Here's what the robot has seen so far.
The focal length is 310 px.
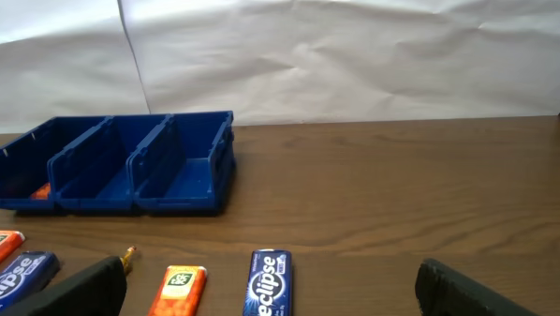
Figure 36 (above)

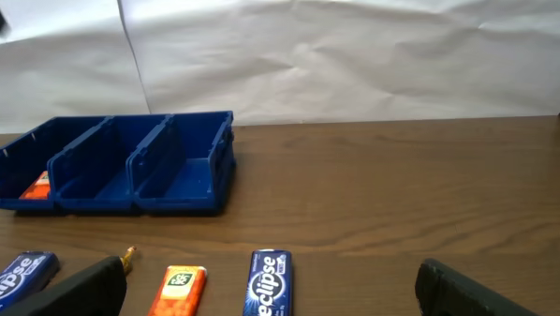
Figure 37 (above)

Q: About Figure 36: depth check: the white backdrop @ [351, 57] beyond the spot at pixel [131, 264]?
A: Yes
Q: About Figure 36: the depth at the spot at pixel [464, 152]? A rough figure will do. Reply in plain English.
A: About 49 centimeters.
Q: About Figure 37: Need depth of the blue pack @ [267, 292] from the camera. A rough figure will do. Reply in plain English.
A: I'd estimate 25 centimeters.
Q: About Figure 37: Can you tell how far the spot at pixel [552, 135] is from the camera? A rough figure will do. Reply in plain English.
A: Around 53 centimeters.
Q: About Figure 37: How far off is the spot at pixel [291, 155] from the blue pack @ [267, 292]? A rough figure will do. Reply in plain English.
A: Around 28 centimeters.
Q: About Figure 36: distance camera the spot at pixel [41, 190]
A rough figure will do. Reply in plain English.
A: 42 centimeters from the camera.
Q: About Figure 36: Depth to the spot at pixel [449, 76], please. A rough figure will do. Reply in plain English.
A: It's roughly 55 centimeters from the lens.
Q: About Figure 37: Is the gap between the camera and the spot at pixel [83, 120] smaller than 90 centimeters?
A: Yes
